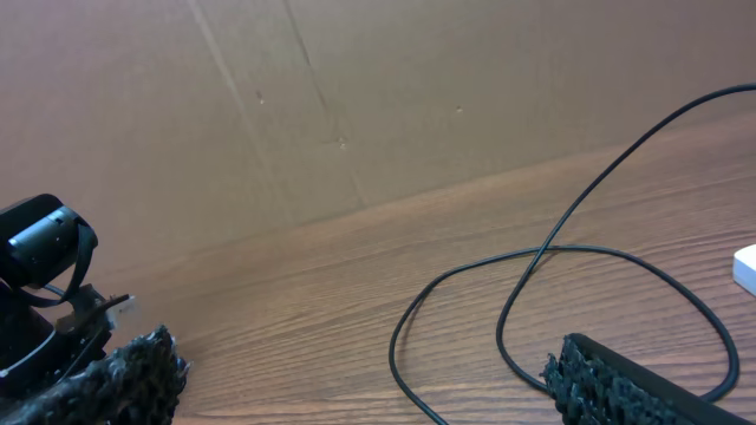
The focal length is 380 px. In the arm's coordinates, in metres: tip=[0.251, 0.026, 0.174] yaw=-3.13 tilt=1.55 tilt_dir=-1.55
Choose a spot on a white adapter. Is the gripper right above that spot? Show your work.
White adapter: at (744, 263)
Spot straight below the gripper: below the picture
Offset right in the picture ≈ 0.227 m
Offset up in the picture ≈ 0.165 m
Picture right, in the arm's axes = (cos(yaw), sin(yaw)) = (cos(-3.13), sin(-3.13)) = (-1.000, -0.012)
Picture up, in the arm's axes = (-sin(yaw), cos(yaw)) = (0.012, -1.000)
Move = offset right × picture right + offset up × picture up = 0.227 × (-1.000, -0.012) + 0.165 × (0.012, -1.000) = (-0.225, -0.168) m
Target = tip + move = (0.251, 0.026) + (-0.225, -0.168) = (0.026, -0.142) m
Distance to move = √((-0.225)² + (-0.168)²) = 0.281 m
Lined up (within 0.02 m)? 0.281 ≥ 0.02, so no
